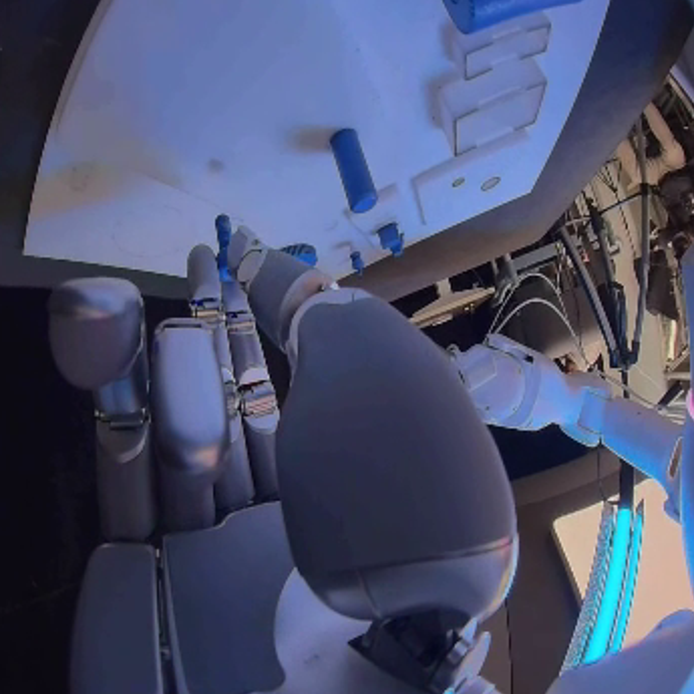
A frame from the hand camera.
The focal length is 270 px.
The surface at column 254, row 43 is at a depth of 78 mm.
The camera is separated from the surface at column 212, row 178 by 137 mm.
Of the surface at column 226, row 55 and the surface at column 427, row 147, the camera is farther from the surface at column 427, row 147.
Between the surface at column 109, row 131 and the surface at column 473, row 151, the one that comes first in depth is the surface at column 109, row 131.
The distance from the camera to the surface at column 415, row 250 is 432 mm.
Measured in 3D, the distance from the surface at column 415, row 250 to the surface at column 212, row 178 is 355 mm.
